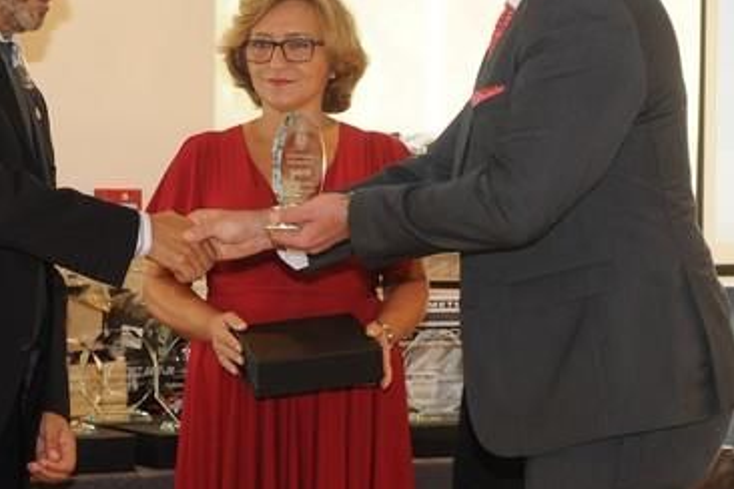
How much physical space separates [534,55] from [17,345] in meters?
1.02

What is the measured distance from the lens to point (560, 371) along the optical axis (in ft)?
9.07

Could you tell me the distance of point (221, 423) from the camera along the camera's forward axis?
154 inches

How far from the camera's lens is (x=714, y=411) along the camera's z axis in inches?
110

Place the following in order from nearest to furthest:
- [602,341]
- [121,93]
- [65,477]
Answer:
[602,341], [65,477], [121,93]

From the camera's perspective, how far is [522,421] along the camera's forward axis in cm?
281

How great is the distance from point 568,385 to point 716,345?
23 cm

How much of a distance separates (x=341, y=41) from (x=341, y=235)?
89cm

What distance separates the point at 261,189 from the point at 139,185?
0.99 metres

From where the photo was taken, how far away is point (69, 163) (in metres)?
4.84

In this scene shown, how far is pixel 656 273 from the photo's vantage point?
278 centimetres

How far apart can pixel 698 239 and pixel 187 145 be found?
1.48m

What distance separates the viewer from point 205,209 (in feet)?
12.9

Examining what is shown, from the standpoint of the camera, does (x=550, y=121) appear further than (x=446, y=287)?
No

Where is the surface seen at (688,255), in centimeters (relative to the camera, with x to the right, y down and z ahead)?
(47, 2, 282)

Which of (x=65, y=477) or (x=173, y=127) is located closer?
(x=65, y=477)

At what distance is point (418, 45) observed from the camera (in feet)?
17.6

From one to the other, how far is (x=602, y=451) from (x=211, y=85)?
244 cm

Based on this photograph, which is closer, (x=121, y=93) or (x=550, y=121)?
(x=550, y=121)

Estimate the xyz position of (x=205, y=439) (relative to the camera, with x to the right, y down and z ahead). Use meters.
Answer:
(-0.33, 0.40, 3.91)

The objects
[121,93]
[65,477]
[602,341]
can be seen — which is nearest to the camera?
[602,341]

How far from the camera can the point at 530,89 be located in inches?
110

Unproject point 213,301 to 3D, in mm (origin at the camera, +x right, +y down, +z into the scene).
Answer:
(-323, 120, 3985)
